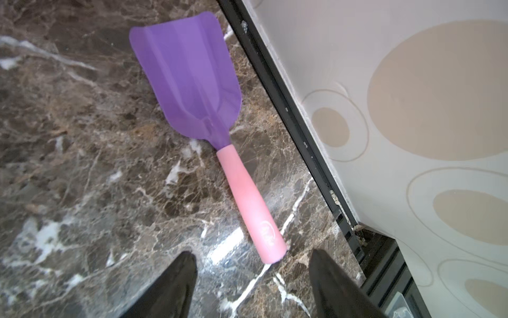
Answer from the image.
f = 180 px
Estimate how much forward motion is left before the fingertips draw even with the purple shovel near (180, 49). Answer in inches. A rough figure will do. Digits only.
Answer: 4
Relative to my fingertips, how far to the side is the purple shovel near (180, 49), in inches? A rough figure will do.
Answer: 2 to the left
